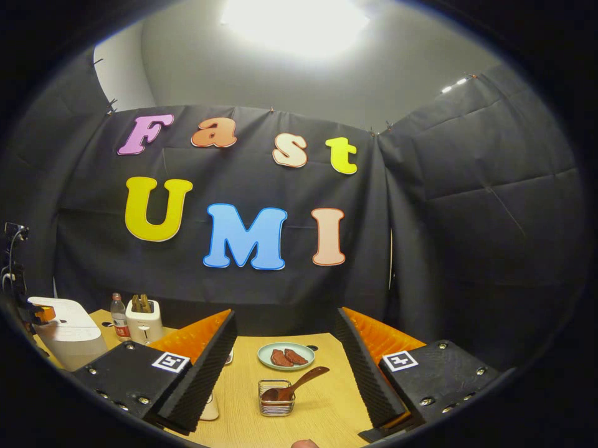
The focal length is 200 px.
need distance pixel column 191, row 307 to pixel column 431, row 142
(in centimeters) 141.5
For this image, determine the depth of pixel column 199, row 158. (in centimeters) 81.0
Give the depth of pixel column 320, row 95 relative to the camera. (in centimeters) 176.6
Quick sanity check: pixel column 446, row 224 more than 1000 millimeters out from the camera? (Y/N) N
